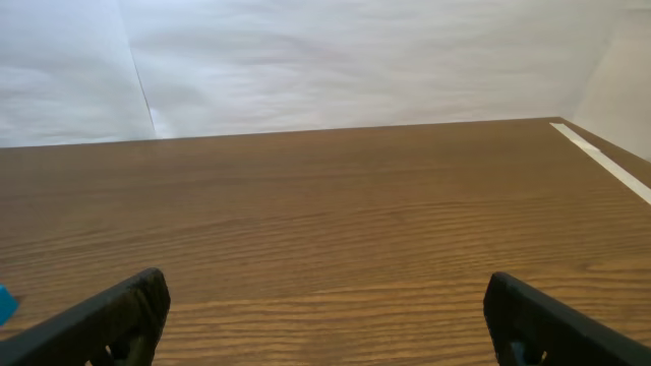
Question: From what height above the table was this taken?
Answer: 253 millimeters

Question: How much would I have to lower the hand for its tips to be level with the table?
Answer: 173 millimeters

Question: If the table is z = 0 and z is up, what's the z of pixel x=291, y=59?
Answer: 128 millimeters

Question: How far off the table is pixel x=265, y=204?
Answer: 0 millimeters

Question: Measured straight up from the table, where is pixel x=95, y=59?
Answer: 142 millimeters

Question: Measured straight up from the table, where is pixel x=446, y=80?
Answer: 82 millimeters

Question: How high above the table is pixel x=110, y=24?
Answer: 192 millimeters

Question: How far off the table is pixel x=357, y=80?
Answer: 89 millimeters

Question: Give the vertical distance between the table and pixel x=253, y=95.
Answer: 71 millimeters

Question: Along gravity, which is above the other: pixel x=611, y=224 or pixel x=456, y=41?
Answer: pixel x=456, y=41

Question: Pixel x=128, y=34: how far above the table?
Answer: 177 millimeters

